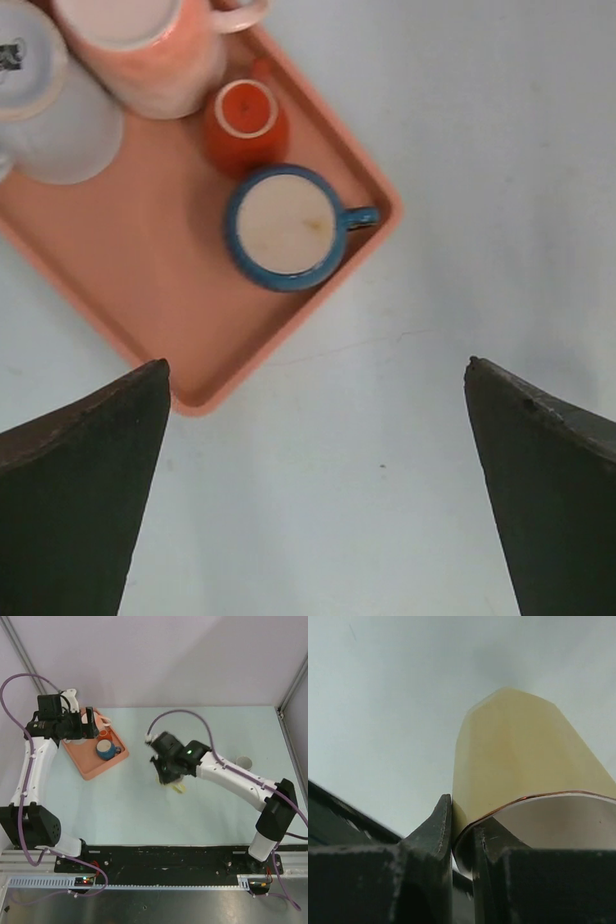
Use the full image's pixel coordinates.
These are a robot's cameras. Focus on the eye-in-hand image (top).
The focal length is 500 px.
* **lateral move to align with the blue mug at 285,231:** 1.9 centimeters to the left
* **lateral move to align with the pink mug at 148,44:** 9.2 centimeters to the left
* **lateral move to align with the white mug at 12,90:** 16.1 centimeters to the left
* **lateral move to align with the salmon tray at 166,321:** 11.0 centimeters to the left
